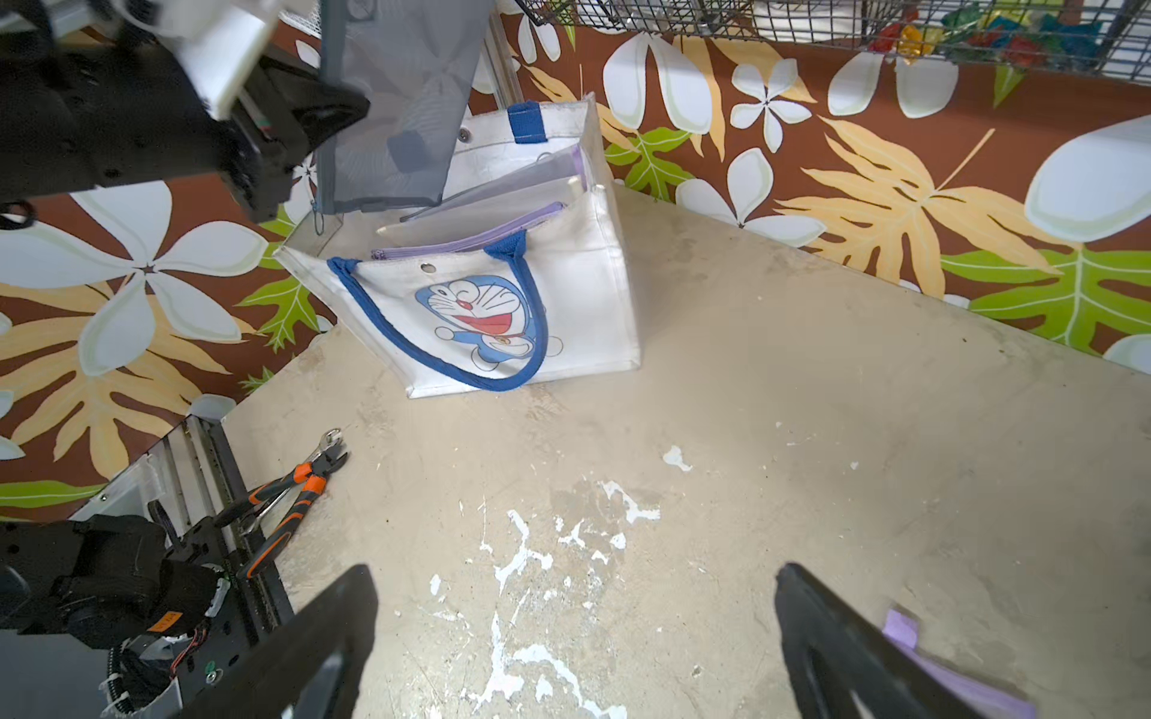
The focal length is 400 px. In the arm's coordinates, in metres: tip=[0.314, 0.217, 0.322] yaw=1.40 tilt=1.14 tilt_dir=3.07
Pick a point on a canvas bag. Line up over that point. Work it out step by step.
Canvas bag: pixel (569, 328)
Going straight down, the gripper lands at: (654, 669)
Error right in the image ~ -0.055 m
Error up in the image ~ 0.285 m
Image right, in the arm's axes = (cos(yaw), sin(yaw)) = (cos(1.40), sin(1.40)) = (0.170, 0.985)
Image up, in the arm's axes = (-sin(yaw), cos(yaw)) = (-0.985, 0.170)
Move = error right * image right + error up * image up = -0.055 * (0.170, 0.985) + 0.285 * (-0.985, 0.170) = (-0.290, -0.006) m
Target = tip + move = (0.314, 0.217) + (-0.290, -0.006) = (0.024, 0.211) m
Distance to move = sqrt((-0.290)**2 + (-0.006)**2) = 0.290 m
Already lined up (within 0.02 m)? 0.290 >= 0.02, so no
